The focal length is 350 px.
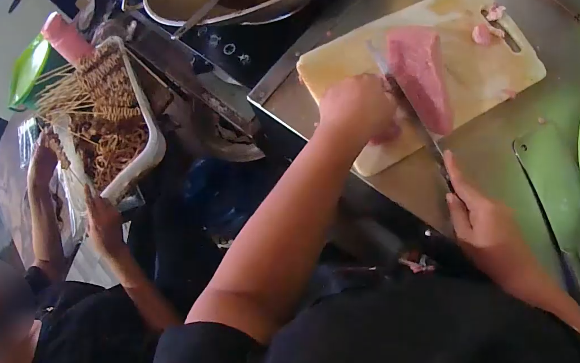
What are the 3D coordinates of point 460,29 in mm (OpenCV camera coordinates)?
(234, -228, 425)

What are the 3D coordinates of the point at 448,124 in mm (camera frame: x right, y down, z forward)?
(191, -73, 389)

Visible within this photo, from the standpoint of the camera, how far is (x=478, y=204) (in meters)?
0.323

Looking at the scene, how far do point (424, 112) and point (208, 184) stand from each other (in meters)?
0.744

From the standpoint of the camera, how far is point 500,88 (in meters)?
0.393

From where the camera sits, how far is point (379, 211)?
507mm

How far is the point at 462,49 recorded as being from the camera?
41.8cm

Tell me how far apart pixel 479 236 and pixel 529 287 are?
0.076m

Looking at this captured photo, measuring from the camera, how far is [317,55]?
1.494 feet

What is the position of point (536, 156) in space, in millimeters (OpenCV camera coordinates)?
(324, -37, 375)

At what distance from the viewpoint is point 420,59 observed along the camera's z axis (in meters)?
0.388

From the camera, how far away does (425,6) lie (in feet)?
1.449

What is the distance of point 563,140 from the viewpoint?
0.370m

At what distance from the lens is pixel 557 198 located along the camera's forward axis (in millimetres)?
355
